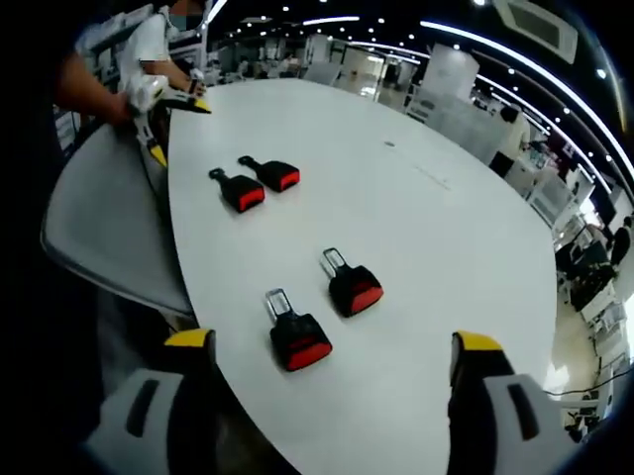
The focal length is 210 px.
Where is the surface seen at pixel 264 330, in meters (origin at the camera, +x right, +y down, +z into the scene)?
(-0.064, 0.093, 0.202)

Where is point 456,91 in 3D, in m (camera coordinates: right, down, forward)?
(2.654, -3.038, 2.746)

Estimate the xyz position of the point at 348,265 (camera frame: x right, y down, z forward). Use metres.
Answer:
(0.030, 0.029, 0.258)

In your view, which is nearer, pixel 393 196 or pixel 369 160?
pixel 393 196

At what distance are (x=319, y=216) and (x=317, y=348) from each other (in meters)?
0.203

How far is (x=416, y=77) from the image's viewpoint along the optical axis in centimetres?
332.0

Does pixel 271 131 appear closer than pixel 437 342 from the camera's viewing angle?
No

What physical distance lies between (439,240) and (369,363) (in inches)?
9.69

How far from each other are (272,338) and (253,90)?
1333 mm

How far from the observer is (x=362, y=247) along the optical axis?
0.295m

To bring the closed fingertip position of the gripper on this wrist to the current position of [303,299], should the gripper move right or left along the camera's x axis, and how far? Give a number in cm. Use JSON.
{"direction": "left", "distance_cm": 2.8}

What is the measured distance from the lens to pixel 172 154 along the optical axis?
404mm

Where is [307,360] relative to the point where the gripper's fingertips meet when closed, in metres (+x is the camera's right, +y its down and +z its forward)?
(-0.020, 0.049, 0.048)

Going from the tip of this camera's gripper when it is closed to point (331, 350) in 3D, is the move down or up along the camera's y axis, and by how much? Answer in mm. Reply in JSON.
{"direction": "down", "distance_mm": 44}

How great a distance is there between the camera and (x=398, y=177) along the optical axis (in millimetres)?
447

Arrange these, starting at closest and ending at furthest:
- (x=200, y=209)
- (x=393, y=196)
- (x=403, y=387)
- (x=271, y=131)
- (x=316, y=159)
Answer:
(x=403, y=387) < (x=200, y=209) < (x=393, y=196) < (x=316, y=159) < (x=271, y=131)

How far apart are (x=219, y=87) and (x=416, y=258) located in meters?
1.700

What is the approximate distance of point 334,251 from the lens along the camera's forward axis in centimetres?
27.4

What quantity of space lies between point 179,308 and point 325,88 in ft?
4.994

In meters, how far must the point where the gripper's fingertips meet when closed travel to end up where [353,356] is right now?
0.097

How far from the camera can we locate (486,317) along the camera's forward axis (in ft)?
0.799

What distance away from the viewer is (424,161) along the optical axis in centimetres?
55.1

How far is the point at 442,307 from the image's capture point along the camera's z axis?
24.9cm

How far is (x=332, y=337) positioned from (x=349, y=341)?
0.019 metres

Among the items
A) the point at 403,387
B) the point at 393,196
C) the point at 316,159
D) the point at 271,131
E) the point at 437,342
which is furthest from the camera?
the point at 271,131

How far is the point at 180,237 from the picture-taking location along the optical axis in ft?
0.838
